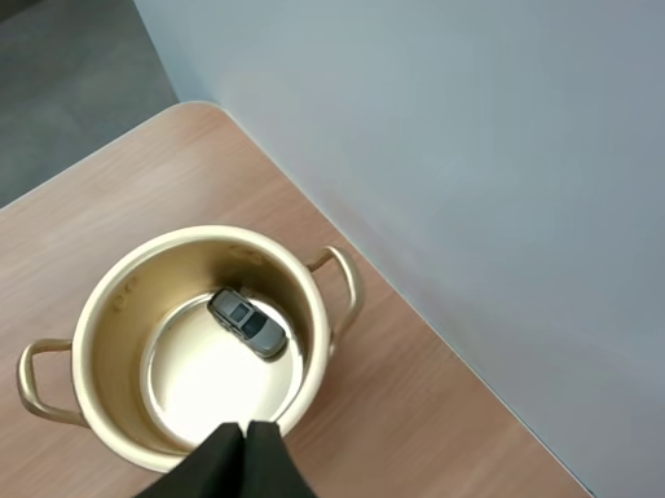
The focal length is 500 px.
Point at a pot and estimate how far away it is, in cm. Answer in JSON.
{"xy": [163, 374], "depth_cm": 37.1}
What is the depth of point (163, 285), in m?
0.366
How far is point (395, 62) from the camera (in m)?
0.212
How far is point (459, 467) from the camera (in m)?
0.336
